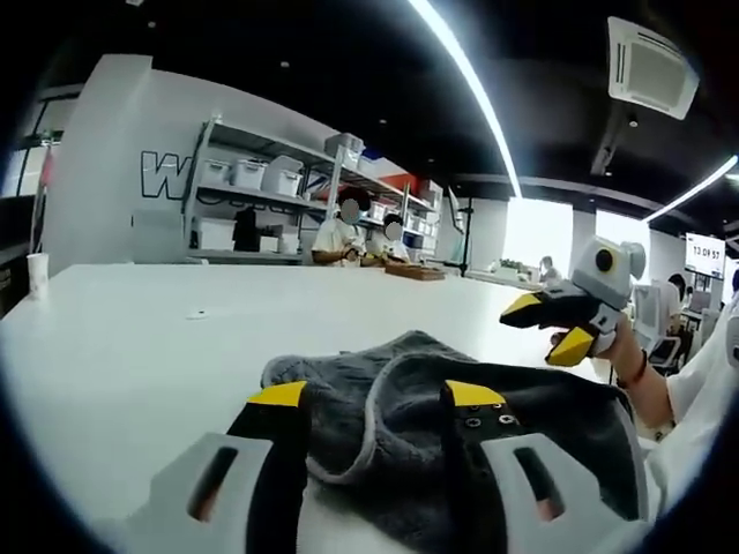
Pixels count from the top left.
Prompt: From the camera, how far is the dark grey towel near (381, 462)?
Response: 9.6 centimeters

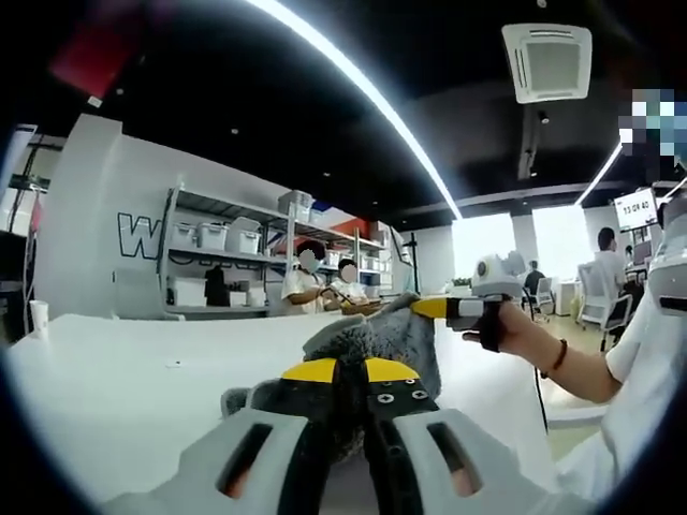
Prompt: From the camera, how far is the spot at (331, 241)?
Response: 406.7 centimeters

